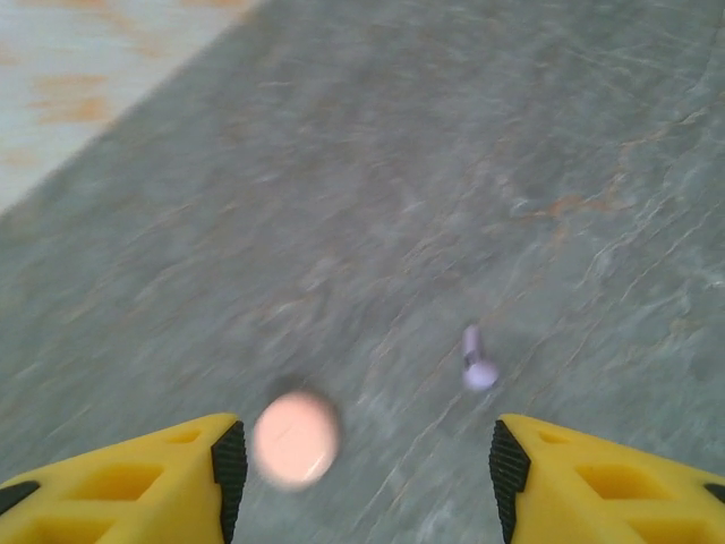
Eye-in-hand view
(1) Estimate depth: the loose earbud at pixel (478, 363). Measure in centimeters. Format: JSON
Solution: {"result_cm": 23.7}
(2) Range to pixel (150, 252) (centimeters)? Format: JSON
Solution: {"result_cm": 32.7}
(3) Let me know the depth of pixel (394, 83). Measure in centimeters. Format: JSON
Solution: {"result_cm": 29.0}
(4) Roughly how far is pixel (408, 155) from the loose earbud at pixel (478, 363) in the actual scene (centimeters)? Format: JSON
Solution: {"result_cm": 13.2}
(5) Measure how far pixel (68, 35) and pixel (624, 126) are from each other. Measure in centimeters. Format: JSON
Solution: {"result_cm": 35.7}
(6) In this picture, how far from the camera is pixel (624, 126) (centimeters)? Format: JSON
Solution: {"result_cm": 24.1}
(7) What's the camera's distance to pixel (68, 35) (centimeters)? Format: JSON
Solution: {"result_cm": 29.7}
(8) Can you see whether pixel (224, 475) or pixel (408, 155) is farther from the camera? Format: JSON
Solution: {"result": "pixel (408, 155)"}
